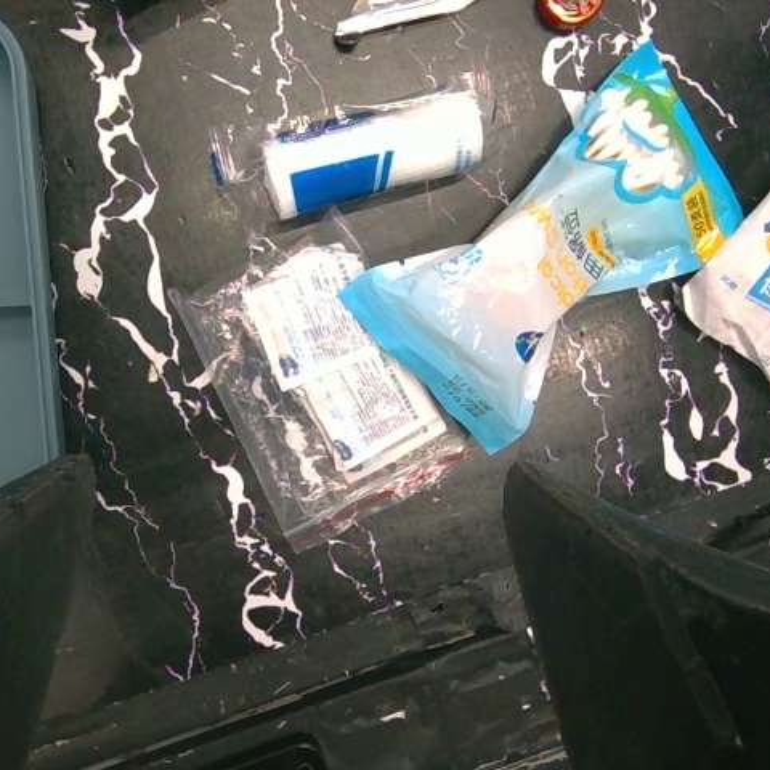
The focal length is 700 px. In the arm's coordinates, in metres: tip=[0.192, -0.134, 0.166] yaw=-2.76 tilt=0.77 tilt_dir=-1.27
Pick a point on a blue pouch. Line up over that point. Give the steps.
Blue pouch: pixel (623, 215)
Where the gripper would land: (274, 395)
Offset right in the image ≈ 0.141 m
Offset up in the image ≈ 0.074 m
Image right, in the arm's axes = (cos(yaw), sin(yaw)) = (cos(-2.76), sin(-2.76)) = (-0.928, -0.372)
Image up, in the arm's axes = (-sin(yaw), cos(yaw)) = (0.372, -0.928)
Move = offset right · image right + offset up · image up = 0.141 · (-0.928, -0.372) + 0.074 · (0.372, -0.928) = (-0.103, -0.121) m
Goal = tip + move = (0.192, -0.134) + (-0.103, -0.121) = (0.089, -0.255) m
Length of the move = √((-0.103)² + (-0.121)²) = 0.159 m
Already lined up (within 0.02 m)? 0.159 ≥ 0.02, so no
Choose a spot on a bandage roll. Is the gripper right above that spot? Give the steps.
Bandage roll: pixel (382, 151)
Where the gripper would land: (274, 395)
Offset right in the image ≈ 0.040 m
Offset up in the image ≈ 0.095 m
Image right, in the arm's axes = (cos(yaw), sin(yaw)) = (cos(-2.76), sin(-2.76)) = (-0.928, -0.372)
Image up, in the arm's axes = (-sin(yaw), cos(yaw)) = (0.372, -0.928)
Move = offset right · image right + offset up · image up = 0.040 · (-0.928, -0.372) + 0.095 · (0.372, -0.928) = (-0.002, -0.103) m
Goal = tip + move = (0.192, -0.134) + (-0.002, -0.103) = (0.190, -0.237) m
Length of the move = √((-0.002)² + (-0.103)²) = 0.103 m
Lined up (within 0.02 m)? 0.103 ≥ 0.02, so no
